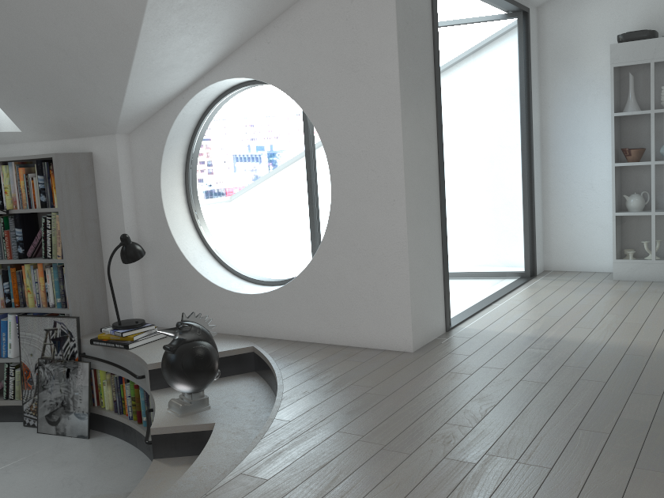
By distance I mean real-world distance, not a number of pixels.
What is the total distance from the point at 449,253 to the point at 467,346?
951 inches

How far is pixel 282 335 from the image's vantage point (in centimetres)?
474

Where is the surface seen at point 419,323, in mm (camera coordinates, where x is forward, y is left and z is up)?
(4322, -536, -459)

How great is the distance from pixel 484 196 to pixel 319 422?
25589 millimetres

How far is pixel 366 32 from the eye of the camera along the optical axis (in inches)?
162

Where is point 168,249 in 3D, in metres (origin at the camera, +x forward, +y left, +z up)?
(5.18, 1.21, 0.00)

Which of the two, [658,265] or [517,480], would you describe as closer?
[517,480]

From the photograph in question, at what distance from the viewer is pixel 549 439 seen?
287 centimetres

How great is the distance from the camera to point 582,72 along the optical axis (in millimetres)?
6369

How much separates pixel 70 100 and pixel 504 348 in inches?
131

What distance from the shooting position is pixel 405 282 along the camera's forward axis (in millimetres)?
4207

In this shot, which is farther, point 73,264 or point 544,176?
point 544,176

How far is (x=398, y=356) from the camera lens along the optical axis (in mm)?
4171

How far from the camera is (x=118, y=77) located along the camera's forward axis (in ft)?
14.3

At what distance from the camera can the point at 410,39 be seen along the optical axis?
4.17m

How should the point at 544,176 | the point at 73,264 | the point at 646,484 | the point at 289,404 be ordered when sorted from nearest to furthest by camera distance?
the point at 646,484 < the point at 289,404 < the point at 73,264 < the point at 544,176

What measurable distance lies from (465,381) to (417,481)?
1.17m

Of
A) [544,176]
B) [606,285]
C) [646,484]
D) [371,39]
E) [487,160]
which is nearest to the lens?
[646,484]

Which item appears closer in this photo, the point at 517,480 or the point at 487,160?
the point at 517,480

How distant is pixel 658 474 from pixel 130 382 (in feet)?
11.2

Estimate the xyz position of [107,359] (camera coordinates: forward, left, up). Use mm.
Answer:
(4955, 1600, -784)

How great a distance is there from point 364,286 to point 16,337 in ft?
9.51

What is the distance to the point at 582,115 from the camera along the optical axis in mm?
6424
